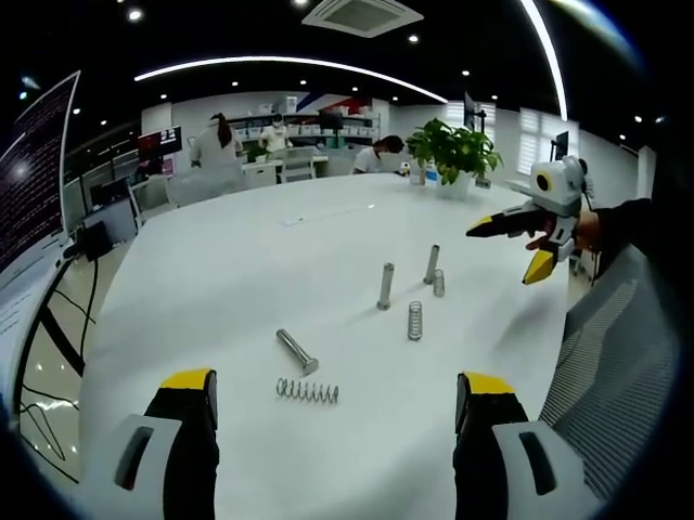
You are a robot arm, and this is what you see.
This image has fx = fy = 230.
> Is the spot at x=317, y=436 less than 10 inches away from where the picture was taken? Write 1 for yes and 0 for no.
1
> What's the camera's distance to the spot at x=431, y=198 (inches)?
The camera is 31.8 inches from the spot at x=431, y=198.
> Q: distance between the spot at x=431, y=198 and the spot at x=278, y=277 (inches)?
Around 27.7 inches.
